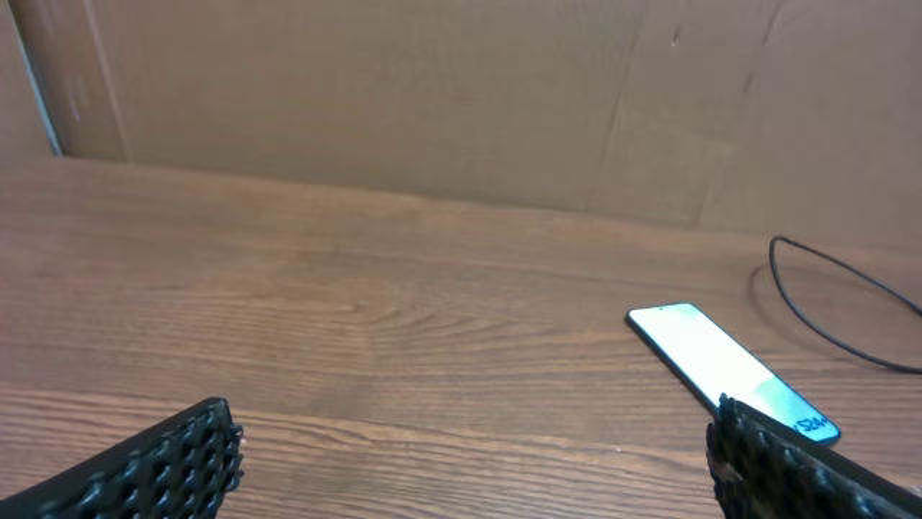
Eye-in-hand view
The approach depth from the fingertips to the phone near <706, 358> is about twenty-three centimetres.
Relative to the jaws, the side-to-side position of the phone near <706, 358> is twenty centimetres to the right.
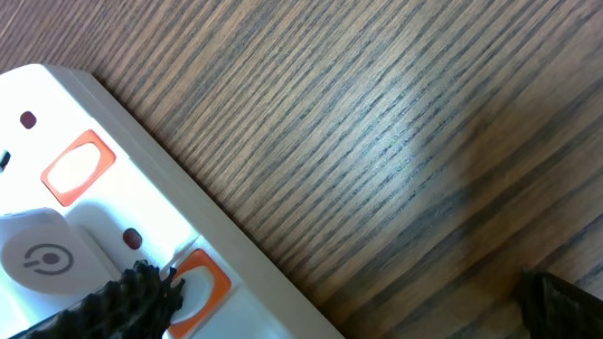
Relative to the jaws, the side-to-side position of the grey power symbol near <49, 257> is seven centimetres to the left.
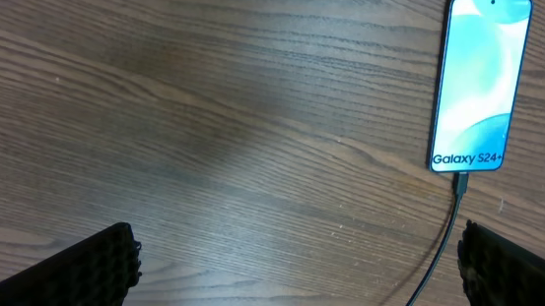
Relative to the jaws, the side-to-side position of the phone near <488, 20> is seventeen centimetres to the right.
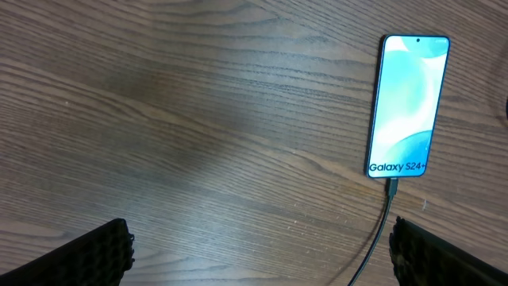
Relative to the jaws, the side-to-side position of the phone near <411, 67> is seventeen centimetres to the right.
